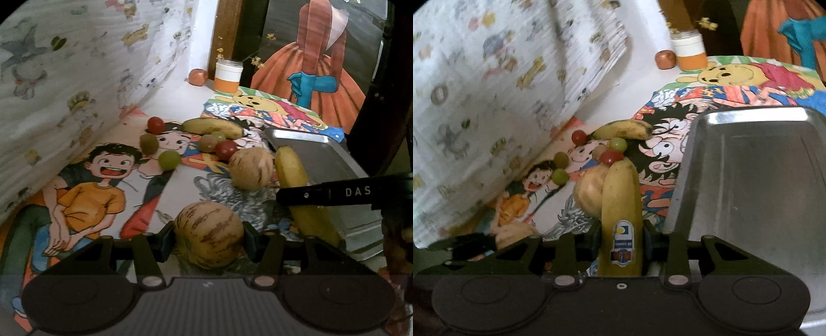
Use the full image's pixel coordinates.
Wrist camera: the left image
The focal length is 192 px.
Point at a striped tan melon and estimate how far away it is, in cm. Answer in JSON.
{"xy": [206, 248], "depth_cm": 11.4}
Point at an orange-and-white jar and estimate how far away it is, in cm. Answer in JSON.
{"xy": [229, 76], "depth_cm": 52.3}
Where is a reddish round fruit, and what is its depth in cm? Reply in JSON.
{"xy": [198, 76], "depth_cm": 56.0}
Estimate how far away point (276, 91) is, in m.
0.804
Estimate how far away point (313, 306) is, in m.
0.041
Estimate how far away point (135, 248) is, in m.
0.084
